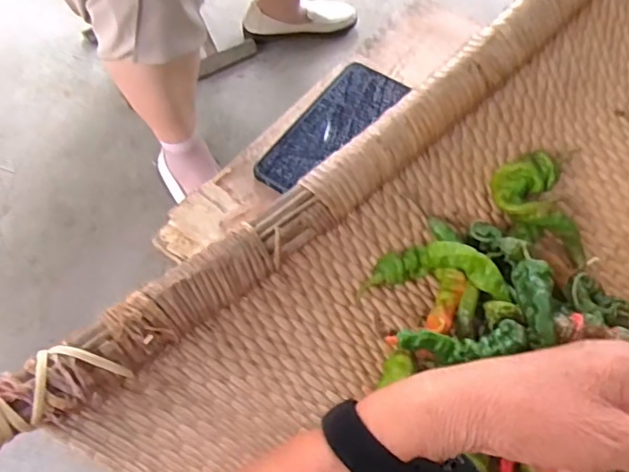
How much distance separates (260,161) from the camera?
1.705 feet

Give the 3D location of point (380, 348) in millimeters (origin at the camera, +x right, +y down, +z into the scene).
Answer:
(48, 81, 428)

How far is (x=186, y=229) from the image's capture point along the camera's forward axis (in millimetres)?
488

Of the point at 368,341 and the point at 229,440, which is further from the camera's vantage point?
the point at 368,341

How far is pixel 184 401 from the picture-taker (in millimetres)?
370

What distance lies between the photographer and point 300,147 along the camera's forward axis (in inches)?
21.19

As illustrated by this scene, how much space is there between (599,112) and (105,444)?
0.47 m

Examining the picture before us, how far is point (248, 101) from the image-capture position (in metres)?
1.16

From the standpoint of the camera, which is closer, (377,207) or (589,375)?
(589,375)

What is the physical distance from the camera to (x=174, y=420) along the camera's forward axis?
0.36m

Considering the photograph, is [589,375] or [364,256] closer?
[589,375]

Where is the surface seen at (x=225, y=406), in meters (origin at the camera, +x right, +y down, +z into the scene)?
(-0.056, 0.108, 0.375)

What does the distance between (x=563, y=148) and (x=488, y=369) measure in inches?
11.80

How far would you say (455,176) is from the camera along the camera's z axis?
1.542 feet

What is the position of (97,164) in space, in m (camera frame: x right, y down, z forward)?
(-0.392, -0.130, 1.068)

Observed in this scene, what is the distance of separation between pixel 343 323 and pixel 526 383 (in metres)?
0.18

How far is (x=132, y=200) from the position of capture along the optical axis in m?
1.04

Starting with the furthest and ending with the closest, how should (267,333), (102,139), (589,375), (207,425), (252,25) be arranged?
(252,25) > (102,139) > (267,333) > (207,425) > (589,375)

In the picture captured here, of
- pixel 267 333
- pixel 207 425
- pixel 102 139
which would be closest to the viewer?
pixel 207 425

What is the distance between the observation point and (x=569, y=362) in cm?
27.0

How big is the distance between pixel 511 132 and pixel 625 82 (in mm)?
128

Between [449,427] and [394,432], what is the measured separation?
25 millimetres

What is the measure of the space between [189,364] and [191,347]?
0.036 feet
